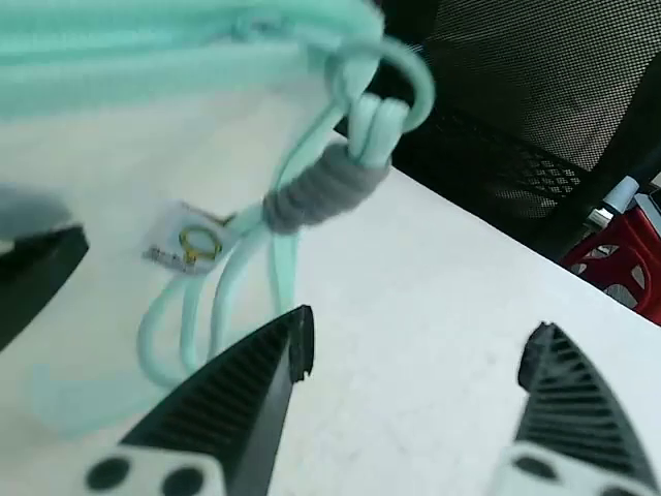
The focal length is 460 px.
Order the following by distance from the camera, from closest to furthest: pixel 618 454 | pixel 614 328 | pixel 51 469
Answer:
pixel 618 454 < pixel 51 469 < pixel 614 328

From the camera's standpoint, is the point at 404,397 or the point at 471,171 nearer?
the point at 404,397

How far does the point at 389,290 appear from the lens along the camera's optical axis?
1.298 ft

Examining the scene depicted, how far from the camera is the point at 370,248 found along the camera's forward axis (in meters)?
0.418

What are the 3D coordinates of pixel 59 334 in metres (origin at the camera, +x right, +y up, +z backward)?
(-0.189, -0.058, -0.315)

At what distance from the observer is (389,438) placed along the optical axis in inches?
12.51

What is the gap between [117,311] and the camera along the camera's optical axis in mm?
334

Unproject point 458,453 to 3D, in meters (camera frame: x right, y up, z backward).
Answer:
(0.082, -0.142, -0.324)

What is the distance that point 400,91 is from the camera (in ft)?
2.501

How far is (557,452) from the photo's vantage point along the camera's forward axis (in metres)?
0.083

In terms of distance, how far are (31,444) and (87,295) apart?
105 millimetres

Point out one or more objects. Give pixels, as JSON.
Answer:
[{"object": "small tag", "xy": [192, 242]}, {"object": "cord", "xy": [320, 192]}]

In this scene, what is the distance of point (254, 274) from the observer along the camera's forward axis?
376 millimetres

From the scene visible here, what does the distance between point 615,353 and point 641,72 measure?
0.378m

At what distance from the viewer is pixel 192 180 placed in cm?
42.5

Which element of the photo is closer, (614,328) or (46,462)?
(46,462)

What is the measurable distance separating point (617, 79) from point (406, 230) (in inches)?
15.17

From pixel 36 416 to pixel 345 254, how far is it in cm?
24.6
